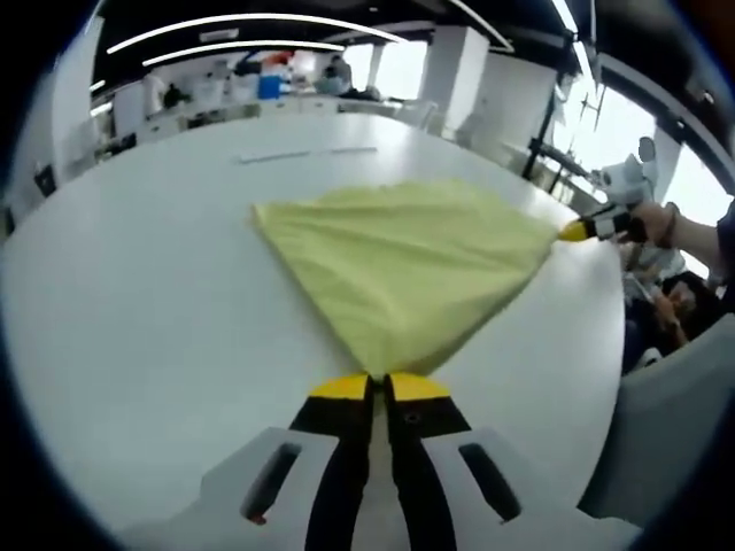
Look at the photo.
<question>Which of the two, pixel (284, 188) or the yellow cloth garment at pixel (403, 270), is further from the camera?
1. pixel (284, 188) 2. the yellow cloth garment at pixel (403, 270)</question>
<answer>1</answer>
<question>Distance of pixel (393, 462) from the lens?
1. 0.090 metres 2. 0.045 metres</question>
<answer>1</answer>
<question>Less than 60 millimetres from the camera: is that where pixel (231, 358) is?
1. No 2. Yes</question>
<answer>1</answer>
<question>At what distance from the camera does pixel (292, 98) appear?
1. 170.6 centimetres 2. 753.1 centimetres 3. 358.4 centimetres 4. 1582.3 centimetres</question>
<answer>1</answer>
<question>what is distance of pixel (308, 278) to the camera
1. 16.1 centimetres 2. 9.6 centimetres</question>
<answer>1</answer>
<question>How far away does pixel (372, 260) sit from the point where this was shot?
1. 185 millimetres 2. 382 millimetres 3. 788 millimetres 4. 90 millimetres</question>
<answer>1</answer>
